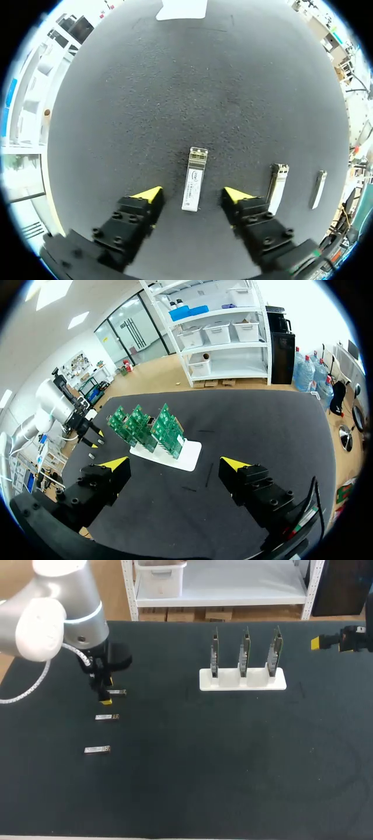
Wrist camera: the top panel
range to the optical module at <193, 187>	9.7 centimeters
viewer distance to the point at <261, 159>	10.0 centimeters
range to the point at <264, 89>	10.4 centimeters
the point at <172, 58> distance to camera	11.0 centimeters
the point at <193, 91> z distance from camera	10.7 centimeters
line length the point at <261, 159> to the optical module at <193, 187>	6.7 centimeters
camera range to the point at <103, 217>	10.1 centimeters
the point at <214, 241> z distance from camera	9.6 centimeters
